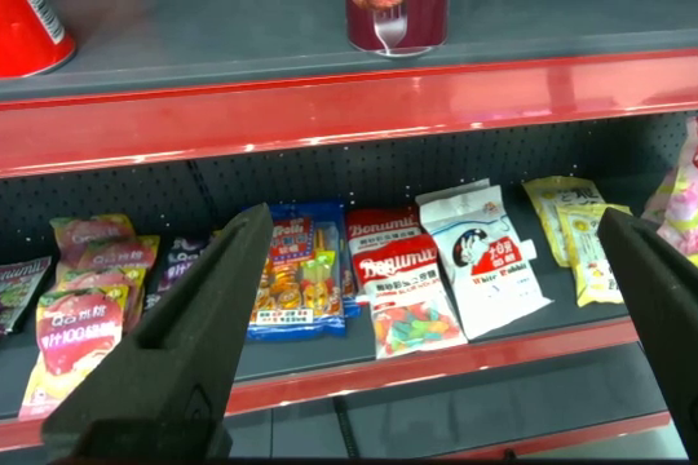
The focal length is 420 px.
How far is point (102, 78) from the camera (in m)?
0.233
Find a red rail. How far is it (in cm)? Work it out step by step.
Location: (381, 110)
Endpoints: (404, 70), (409, 135)
Apparent size = sqrt((409 - 404)**2 + (135 - 70)**2) = 65 px
True size ~ 3.9 cm
Depth = focal length * true size / apparent size = 420 * 3.9 / 65 = 25.2 cm
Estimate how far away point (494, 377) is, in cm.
93.5
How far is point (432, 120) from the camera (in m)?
0.264
